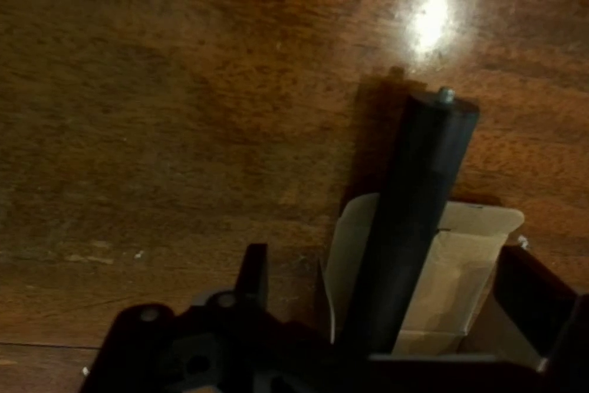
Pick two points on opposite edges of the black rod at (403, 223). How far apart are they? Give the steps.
True size ≈ 2.4 cm
Opposite edges: (375, 213), (434, 235)
Size in pixels = √((434 − 375)² + (235 − 213)²) = 63 px
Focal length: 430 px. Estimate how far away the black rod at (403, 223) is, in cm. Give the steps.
Distance = focal length × true size / size in pixels = 430 × 2.4 / 63 = 16.4 cm
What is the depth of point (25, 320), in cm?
20.6
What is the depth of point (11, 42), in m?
0.148
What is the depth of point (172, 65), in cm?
15.7
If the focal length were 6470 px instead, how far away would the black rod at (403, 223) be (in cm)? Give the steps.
Distance = focal length × true size / size in pixels = 6470 × 2.4 / 63 = 246.5 cm
